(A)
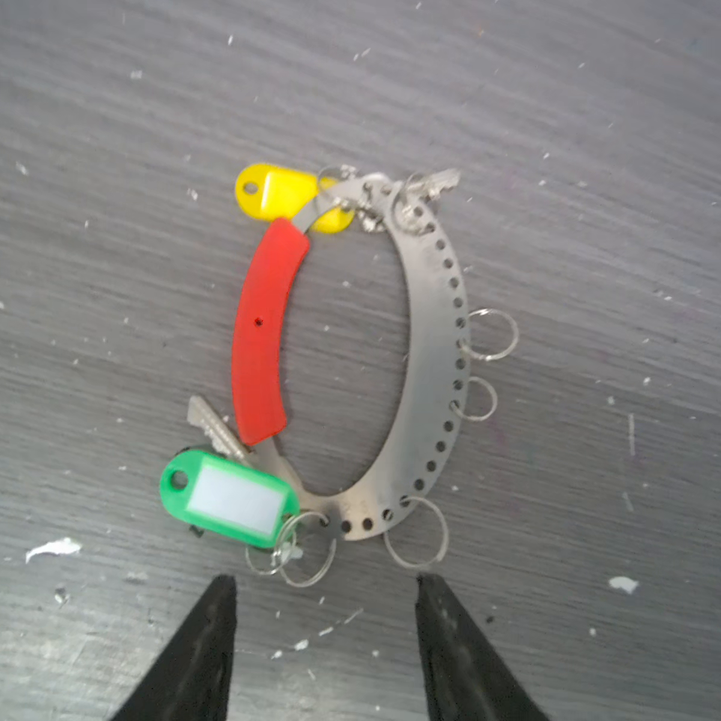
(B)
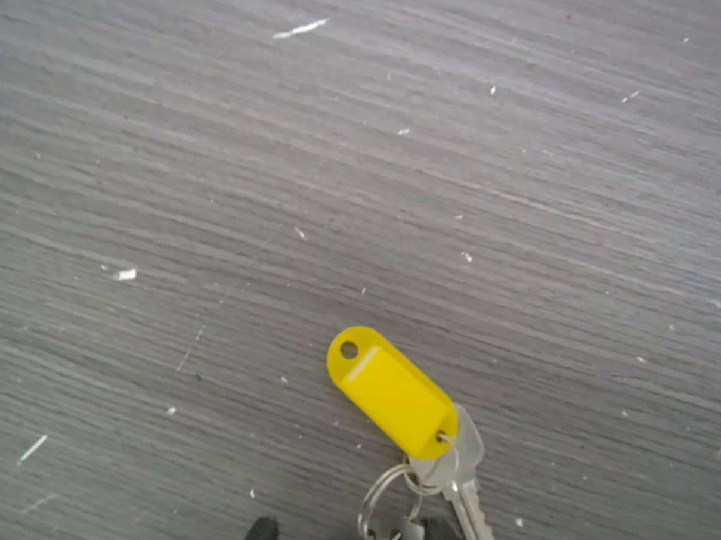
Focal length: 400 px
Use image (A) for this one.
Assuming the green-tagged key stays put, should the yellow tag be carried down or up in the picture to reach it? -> down
